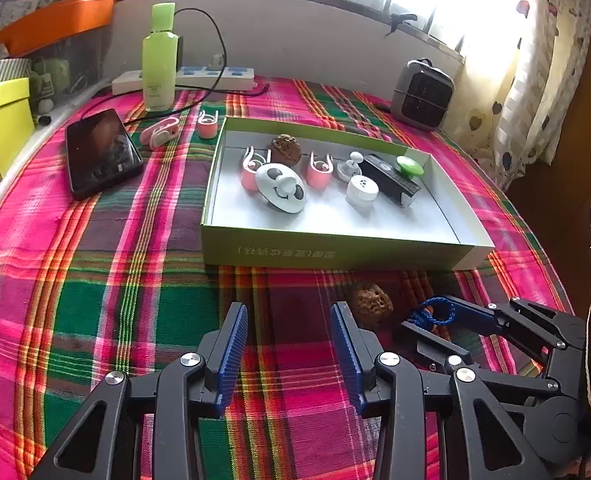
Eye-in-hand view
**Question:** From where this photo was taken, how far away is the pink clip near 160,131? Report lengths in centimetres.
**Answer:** Around 22.2 centimetres.

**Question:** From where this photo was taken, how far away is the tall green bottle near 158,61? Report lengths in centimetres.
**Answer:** Around 23.6 centimetres.

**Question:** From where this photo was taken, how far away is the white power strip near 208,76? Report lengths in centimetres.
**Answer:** Around 34.6 centimetres.

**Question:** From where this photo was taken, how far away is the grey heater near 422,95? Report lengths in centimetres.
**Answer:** Around 39.3 centimetres.

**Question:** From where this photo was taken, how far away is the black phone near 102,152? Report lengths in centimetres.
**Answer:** Around 19.5 centimetres.

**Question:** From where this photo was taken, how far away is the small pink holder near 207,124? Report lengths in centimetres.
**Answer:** Around 24.2 centimetres.

